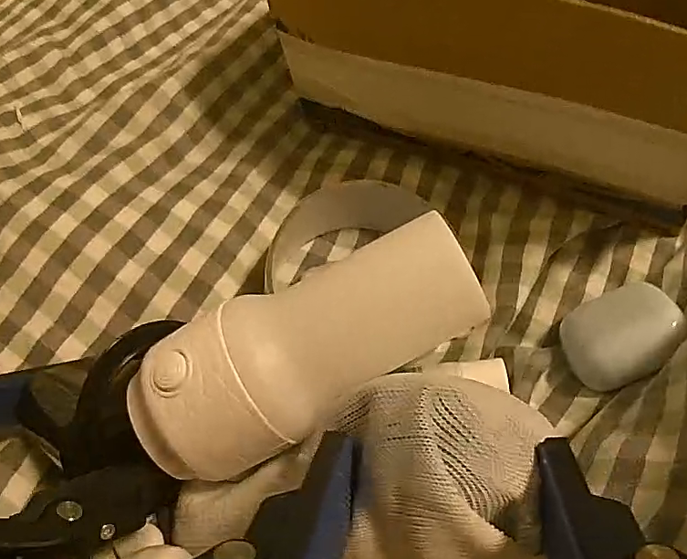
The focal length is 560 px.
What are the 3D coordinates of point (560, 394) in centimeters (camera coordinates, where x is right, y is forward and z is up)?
(7.8, 19.0, -4.2)

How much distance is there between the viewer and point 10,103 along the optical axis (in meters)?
0.251

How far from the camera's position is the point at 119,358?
5.90 inches

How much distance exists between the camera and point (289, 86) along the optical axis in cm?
32.8

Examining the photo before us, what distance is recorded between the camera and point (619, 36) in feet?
0.542

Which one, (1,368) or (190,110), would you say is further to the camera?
(190,110)

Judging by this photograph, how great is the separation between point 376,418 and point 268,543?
0.139 feet

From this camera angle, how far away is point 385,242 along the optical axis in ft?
0.461

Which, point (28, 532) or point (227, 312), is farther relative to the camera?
point (227, 312)

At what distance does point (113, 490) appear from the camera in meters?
0.132

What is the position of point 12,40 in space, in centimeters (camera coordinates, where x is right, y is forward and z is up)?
(-21.3, 28.4, 14.7)

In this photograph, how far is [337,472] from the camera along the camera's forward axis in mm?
104

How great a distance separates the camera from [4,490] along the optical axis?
0.160 metres

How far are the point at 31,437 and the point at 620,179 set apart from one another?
0.837ft

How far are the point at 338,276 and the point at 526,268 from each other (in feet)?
0.372

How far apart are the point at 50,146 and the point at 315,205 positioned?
13.7 centimetres

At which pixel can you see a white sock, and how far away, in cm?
(446, 475), 10.5 cm

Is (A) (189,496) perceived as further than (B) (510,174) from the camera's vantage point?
No

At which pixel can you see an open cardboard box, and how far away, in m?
[510,27], 0.189 m
